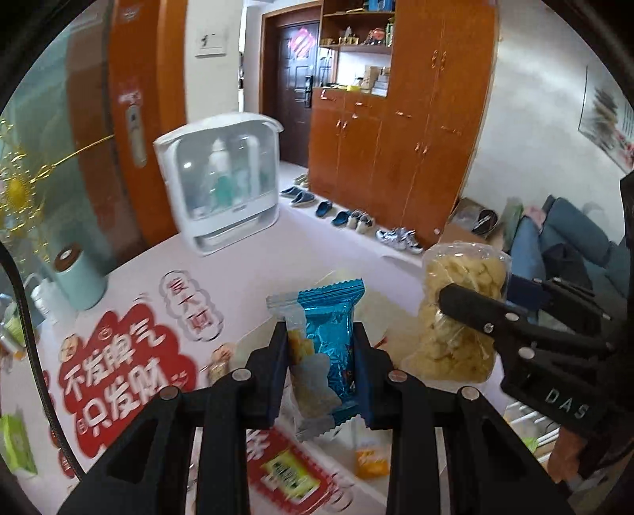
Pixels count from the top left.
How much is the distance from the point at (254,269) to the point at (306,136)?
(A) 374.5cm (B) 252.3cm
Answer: B
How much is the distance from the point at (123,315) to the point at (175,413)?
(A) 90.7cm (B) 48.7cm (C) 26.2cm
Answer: B
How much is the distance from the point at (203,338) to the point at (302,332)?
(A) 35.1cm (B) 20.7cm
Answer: A
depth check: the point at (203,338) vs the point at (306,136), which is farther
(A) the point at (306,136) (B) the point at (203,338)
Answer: A
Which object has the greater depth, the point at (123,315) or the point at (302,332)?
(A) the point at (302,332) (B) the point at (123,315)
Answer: B
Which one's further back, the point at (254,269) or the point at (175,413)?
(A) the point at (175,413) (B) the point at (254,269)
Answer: B
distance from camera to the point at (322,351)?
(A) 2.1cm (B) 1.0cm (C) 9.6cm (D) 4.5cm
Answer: C
